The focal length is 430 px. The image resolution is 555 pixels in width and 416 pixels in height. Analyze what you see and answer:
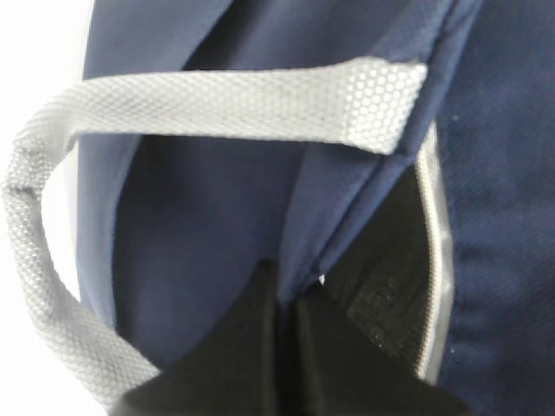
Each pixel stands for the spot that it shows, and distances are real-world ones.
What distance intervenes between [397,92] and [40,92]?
23.5 centimetres

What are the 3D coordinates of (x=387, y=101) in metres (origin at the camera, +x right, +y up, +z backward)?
(0.024, 0.020, -0.093)

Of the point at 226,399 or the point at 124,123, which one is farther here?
the point at 124,123

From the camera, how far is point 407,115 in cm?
9.5

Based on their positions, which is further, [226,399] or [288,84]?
[288,84]

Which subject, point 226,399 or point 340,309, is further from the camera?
point 340,309

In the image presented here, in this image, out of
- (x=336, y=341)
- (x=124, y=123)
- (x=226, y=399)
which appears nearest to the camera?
(x=226, y=399)

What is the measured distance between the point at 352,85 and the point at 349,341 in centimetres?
5.3

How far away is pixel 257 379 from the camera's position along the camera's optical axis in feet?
0.21

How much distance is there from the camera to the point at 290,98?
0.320 ft

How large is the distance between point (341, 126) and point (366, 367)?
0.05 meters

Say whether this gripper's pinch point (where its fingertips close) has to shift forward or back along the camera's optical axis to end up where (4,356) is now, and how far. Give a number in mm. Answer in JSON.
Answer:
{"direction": "forward", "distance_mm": 154}

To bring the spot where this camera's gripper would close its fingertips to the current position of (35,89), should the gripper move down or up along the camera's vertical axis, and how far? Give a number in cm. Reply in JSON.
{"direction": "up", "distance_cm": 9.7}

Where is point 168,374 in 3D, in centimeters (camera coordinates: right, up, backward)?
(-1.6, -2.7, -6.4)

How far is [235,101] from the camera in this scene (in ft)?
0.33

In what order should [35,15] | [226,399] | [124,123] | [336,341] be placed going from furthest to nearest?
[35,15] > [124,123] > [336,341] > [226,399]

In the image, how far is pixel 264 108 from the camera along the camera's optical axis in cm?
10.0

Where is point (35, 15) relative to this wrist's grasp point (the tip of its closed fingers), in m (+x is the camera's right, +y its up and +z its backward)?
(-0.141, 0.138, -0.126)

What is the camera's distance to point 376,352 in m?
0.07

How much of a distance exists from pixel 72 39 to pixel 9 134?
67 mm

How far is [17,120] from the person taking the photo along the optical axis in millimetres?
253

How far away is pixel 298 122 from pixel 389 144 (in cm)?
2.1

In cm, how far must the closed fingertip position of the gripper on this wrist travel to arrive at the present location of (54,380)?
24.6

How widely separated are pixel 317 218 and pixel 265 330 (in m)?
0.03

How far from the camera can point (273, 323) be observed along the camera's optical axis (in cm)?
8.6

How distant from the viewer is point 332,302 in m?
0.09

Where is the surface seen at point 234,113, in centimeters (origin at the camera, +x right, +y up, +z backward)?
(-1.0, 1.9, -10.2)
